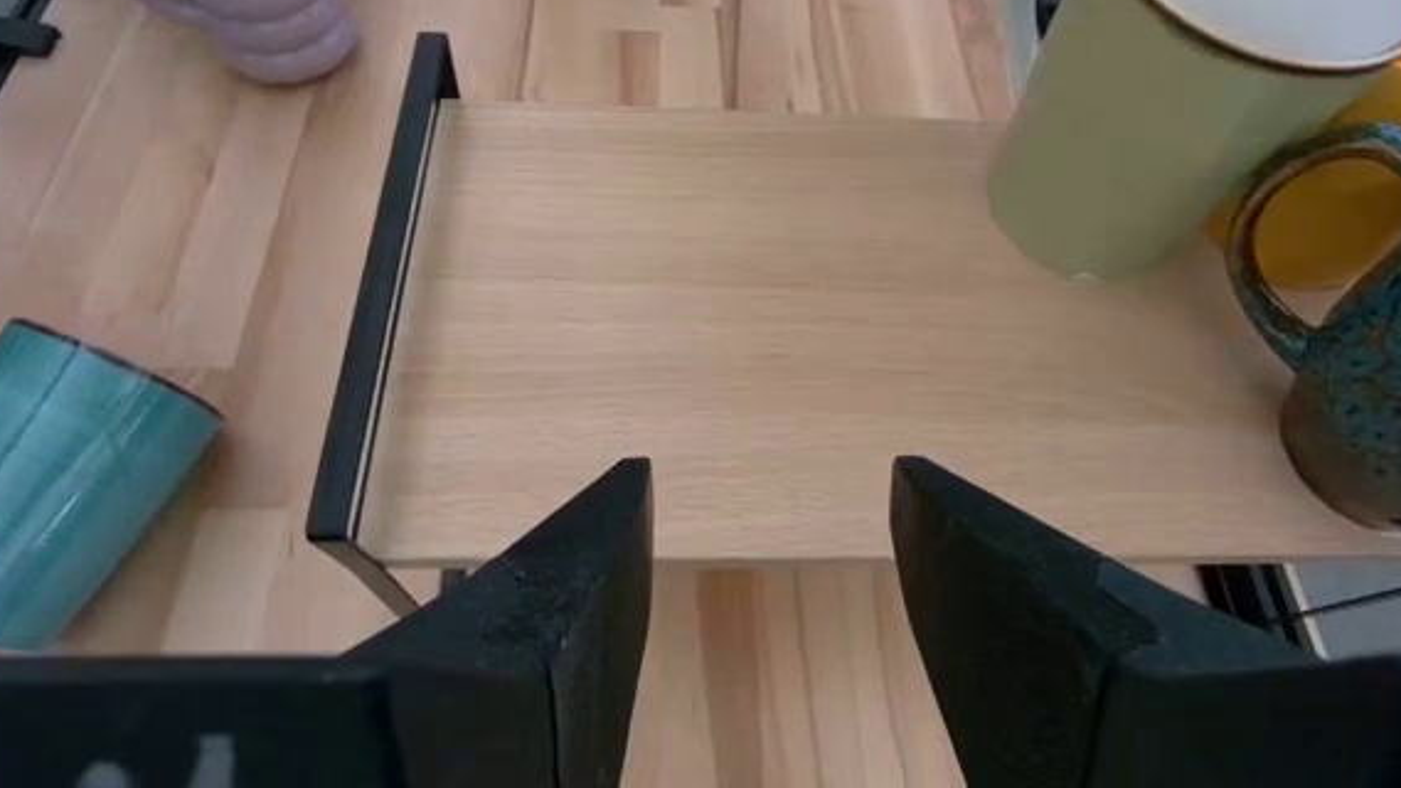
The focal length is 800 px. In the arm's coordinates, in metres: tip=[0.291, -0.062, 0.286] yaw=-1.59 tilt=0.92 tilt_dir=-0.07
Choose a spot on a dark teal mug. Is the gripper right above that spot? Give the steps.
Dark teal mug: pixel (1377, 345)
Where the gripper would land: (682, 738)
Error right in the image ≈ 0.196 m
Error up in the image ≈ 0.085 m
Image right, in the arm's axes = (cos(yaw), sin(yaw)) = (cos(-1.59), sin(-1.59)) = (-0.019, -1.000)
Image up, in the arm's axes = (-sin(yaw), cos(yaw)) = (1.000, -0.019)
Move = error right × image right + error up × image up = 0.196 × (-0.019, -1.000) + 0.085 × (1.000, -0.019) = (0.081, -0.198) m
Goal = tip + move = (0.291, -0.062) + (0.081, -0.198) = (0.372, -0.260) m
Distance to move = √(0.081² + (-0.198)²) = 0.214 m
Lined up (within 0.02 m)? 0.214 ≥ 0.02, so no
